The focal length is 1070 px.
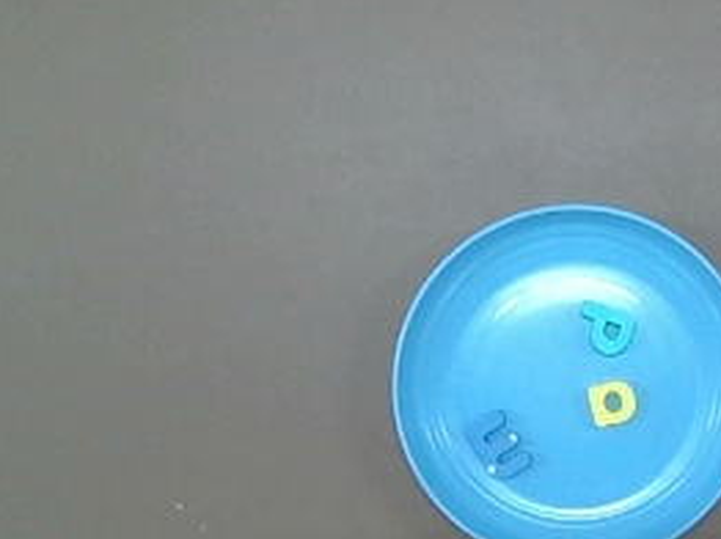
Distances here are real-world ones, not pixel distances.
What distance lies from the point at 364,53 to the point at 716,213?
0.710 feet

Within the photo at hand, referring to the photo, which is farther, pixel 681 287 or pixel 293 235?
pixel 293 235

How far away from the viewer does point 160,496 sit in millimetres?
631

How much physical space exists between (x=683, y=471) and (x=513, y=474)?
95 mm

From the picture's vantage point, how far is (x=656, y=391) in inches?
22.55

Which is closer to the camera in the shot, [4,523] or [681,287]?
[681,287]

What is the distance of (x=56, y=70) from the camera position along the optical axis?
0.65 meters

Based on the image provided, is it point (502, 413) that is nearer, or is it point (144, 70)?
point (502, 413)

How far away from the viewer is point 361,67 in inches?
24.32

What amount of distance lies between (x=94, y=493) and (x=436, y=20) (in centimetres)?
33.0

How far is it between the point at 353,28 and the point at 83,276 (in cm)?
20.6

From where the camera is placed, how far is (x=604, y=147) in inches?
23.26

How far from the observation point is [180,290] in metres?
0.63

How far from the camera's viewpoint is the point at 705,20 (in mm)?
582

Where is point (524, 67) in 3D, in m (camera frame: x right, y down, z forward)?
(0.092, -0.113, 0.601)

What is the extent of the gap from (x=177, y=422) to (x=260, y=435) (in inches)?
1.87

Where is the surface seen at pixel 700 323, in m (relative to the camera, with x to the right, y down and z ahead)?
(0.186, 0.029, 0.565)

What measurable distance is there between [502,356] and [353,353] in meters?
0.09

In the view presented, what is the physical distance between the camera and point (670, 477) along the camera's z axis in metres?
0.57

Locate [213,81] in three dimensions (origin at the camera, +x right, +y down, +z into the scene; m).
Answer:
(-0.079, -0.104, 0.633)

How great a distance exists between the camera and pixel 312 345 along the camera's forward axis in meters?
0.62
